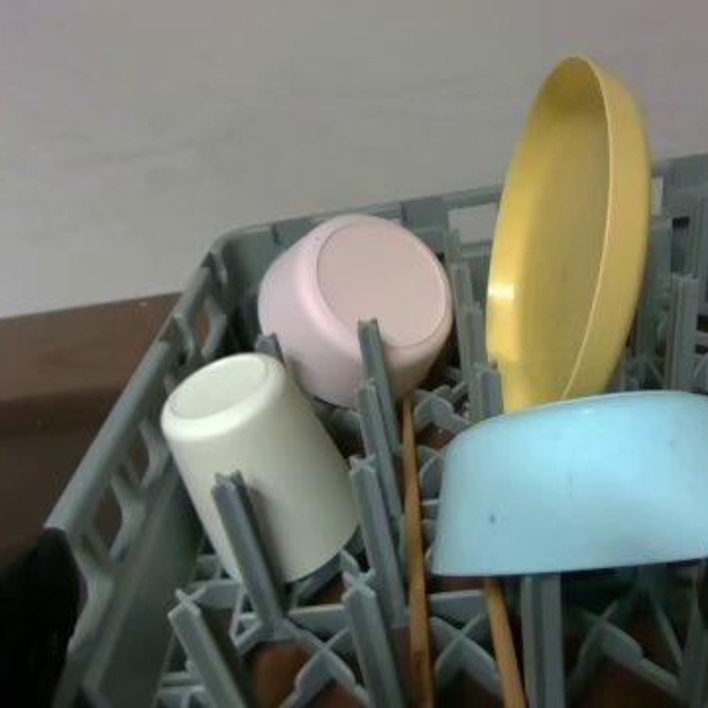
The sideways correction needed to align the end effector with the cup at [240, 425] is 0.055 m to the left.
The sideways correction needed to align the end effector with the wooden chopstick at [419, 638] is 0.016 m to the right.
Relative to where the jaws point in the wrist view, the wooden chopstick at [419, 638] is 0.132 m down.
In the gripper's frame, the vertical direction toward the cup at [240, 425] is down.
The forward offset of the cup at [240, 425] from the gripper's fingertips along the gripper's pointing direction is 0.144 m.
